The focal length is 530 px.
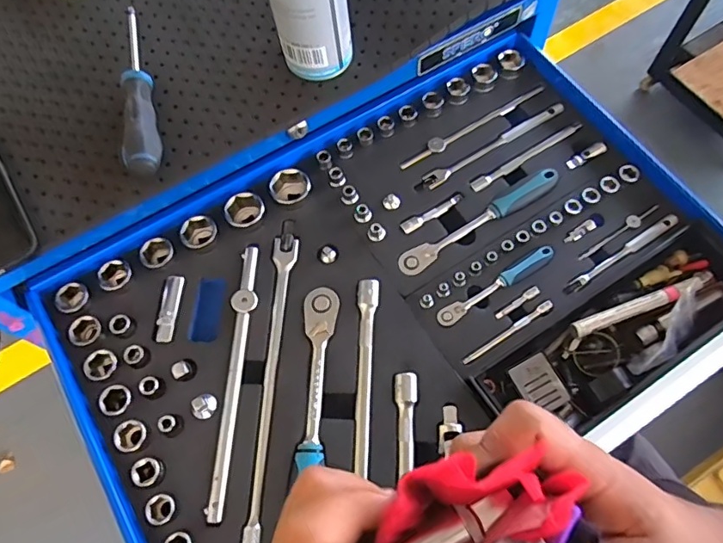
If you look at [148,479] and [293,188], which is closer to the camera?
[148,479]

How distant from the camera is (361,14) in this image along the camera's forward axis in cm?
53.6

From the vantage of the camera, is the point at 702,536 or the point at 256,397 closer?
the point at 702,536

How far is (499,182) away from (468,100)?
0.113 meters

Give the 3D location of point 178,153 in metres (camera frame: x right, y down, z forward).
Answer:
(-0.165, -0.106, 0.485)

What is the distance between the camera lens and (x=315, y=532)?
18.8 cm

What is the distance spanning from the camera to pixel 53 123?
0.513m

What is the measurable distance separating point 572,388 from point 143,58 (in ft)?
1.714

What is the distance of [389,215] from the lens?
21.16 inches

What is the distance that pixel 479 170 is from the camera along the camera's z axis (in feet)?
1.812

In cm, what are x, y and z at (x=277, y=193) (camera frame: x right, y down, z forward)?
(-8.9, -8.3, 56.6)

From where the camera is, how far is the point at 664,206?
20.68 inches

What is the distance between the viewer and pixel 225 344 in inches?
19.41

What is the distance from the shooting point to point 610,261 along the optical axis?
496mm

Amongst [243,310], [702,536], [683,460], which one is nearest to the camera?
[702,536]

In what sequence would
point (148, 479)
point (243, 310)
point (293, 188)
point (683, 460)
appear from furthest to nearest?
point (683, 460) → point (293, 188) → point (243, 310) → point (148, 479)

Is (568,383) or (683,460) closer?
(568,383)

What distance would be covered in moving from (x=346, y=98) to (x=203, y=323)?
254 mm

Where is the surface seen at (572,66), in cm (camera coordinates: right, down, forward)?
(76.9, -74.5, 189.6)

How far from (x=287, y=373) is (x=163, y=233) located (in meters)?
0.191

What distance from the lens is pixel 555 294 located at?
19.22 inches

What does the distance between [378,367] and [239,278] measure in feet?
0.533

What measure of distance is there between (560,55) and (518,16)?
1313 millimetres
